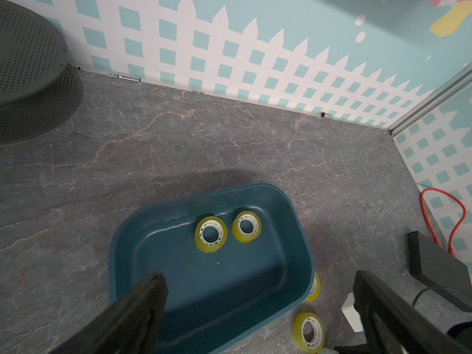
Determine how far the end effector tips are from the box near <124, 245>. Answer: about 21.2cm
